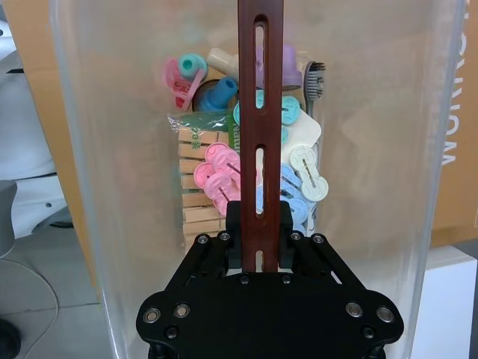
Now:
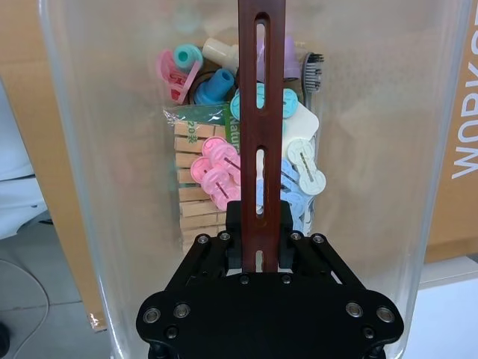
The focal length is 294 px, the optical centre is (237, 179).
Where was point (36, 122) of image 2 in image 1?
[61, 120]
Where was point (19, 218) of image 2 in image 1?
[35, 218]
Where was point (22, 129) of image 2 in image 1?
[48, 126]
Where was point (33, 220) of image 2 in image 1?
[47, 220]
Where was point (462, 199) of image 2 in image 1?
[445, 190]
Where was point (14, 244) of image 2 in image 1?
[27, 247]
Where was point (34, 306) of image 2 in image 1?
[44, 308]
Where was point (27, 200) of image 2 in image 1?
[45, 197]
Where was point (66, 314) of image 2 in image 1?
[75, 316]
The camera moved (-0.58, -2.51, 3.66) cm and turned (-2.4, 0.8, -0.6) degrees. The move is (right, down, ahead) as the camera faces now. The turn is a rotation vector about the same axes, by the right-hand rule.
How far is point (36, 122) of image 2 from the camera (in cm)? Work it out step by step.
Match in image 1: (61, 120)
Lens distortion: small
With the camera's turn undone = (61, 120) rotated by (2.4, -0.8, 0.6) degrees = (54, 105)
Shift in x = 54 - 36 = 18 px
Pixels from centre = 54 - 237 = -183 px
Depth = (focal length · move right - pixels from centre · move ahead) / shift = (294 · (-0.58) - (-183) · 3.66) / 18 = (-170.52 - (-669.78)) / 18 = 499.26 / 18 = 27.7 cm
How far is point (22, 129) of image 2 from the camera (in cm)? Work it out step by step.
Match in image 1: (48, 126)
Lens distortion: small
With the camera's turn undone = (48, 126) rotated by (2.4, -0.8, 0.6) degrees = (41, 111)
Shift in x = 41 - 22 = 19 px
Pixels from centre = 41 - 237 = -196 px
Depth = (focal length · move right - pixels from centre · move ahead) / shift = (294 · (-0.58) - (-196) · 3.66) / 19 = (-170.52 - (-717.36)) / 19 = 546.84 / 19 = 28.8 cm
